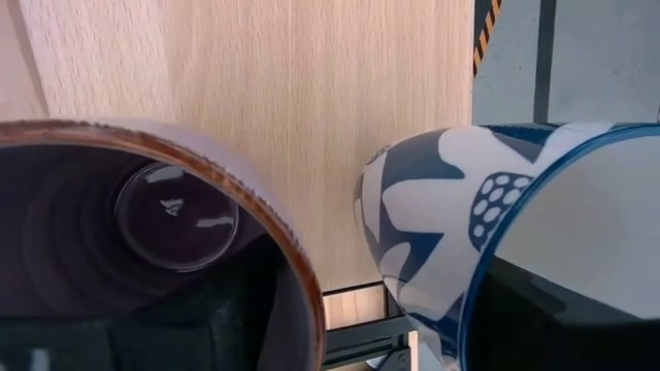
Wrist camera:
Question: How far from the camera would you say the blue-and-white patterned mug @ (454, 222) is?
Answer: ~0.082m

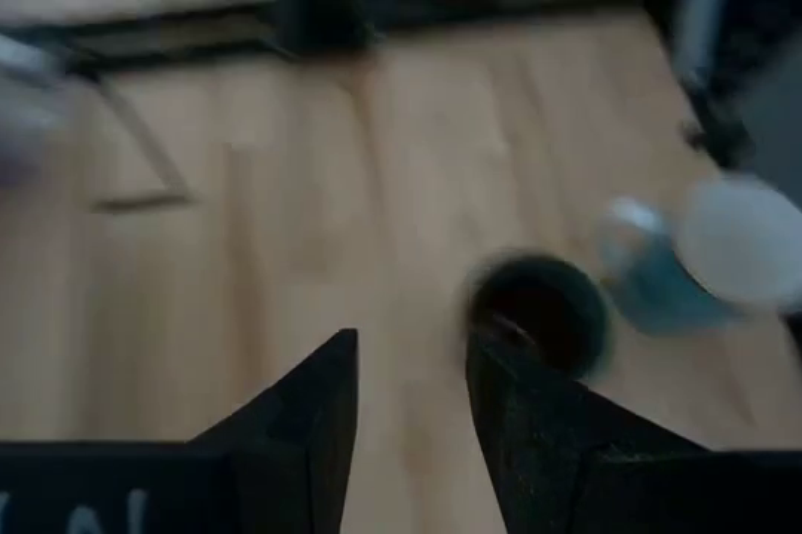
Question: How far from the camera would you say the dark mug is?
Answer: ~0.370m

